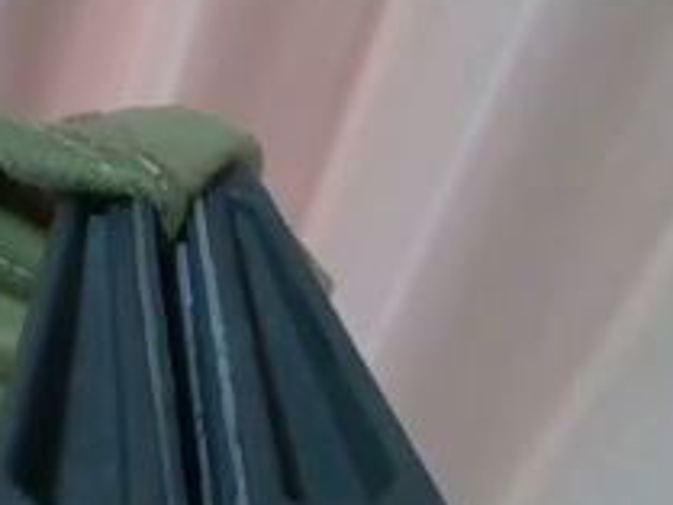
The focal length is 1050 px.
Operator: Give the 3D distance separating the surface at (46, 36) and the surface at (661, 252). Give it in cm.
Robot: 37.8
Operator: I'd like the distance from the camera to the surface at (542, 313). Give it in cm.
Robot: 63.5
Operator: Find the real distance, not the image one, between the surface at (301, 191) and the surface at (635, 458). Give it in cm.
Robot: 24.0
Operator: Estimate how far from the lens the surface at (46, 36) is. Give it in cm.
Robot: 65.1
